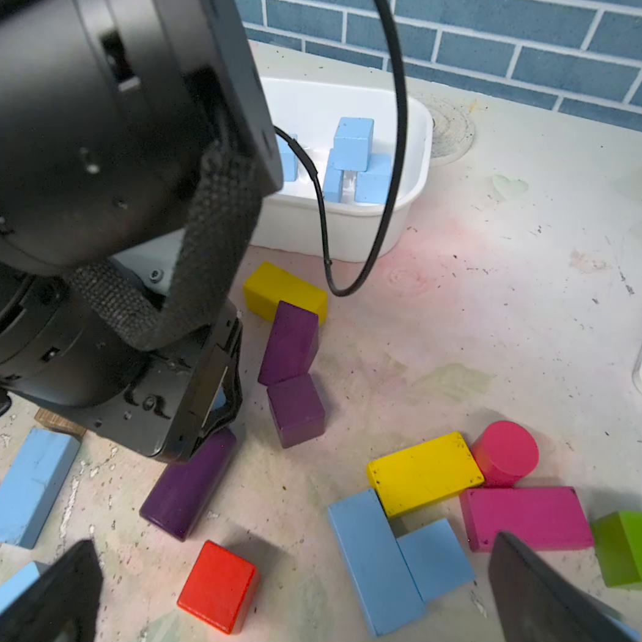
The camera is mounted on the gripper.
How wide is the blue block @ x=19, y=508 from the gripper's point of view, in m? Leave out the unit.
0.033
What is the longest measurement of the yellow block @ x=415, y=477, in m? Leave out the unit.
0.060
dist the blue block @ x=19, y=508 to the yellow block @ x=415, y=477, in m? Leave out the unit.
0.228
